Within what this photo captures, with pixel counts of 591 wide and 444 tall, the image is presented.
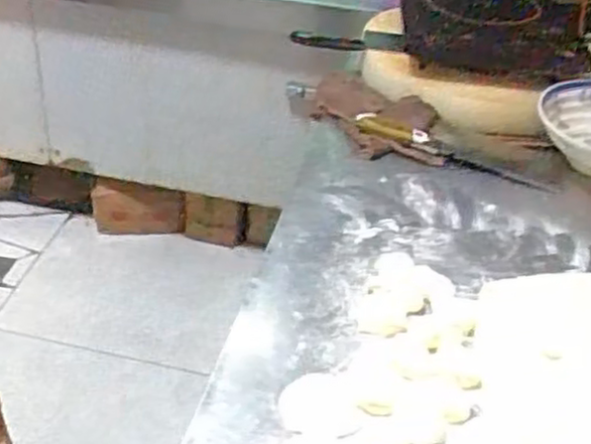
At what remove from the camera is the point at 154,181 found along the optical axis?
2.026 meters

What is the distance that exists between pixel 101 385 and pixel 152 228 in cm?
51.7

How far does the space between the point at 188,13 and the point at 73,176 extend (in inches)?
25.09

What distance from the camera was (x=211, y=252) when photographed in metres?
2.119

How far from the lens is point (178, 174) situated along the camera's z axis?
200.4cm

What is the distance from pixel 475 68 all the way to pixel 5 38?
47.26 inches

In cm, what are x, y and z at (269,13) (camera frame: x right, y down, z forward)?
(-5.9, -46.0, 164.6)

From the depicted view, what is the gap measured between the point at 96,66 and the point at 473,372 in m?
1.394

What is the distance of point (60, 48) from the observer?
1834 mm

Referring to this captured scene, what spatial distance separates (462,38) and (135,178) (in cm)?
105.9

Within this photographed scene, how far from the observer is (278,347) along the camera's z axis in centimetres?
76.8

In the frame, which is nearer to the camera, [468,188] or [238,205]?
[468,188]

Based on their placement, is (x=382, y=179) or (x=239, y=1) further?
(x=239, y=1)

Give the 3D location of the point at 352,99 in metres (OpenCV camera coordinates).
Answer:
(0.093, -0.201, 1.234)

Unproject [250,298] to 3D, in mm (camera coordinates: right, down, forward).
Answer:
(-51, 85, 833)

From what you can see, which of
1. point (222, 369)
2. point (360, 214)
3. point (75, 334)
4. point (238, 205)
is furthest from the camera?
point (238, 205)

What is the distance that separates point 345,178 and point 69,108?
3.755ft

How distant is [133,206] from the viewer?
208.7cm

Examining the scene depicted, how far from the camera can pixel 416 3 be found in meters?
1.337

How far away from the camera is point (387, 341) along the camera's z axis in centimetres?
78.9

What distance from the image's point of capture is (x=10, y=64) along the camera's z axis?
1.895 meters

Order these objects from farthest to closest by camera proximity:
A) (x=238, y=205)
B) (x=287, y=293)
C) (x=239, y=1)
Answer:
(x=238, y=205) → (x=239, y=1) → (x=287, y=293)

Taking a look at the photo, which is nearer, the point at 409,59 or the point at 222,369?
the point at 222,369
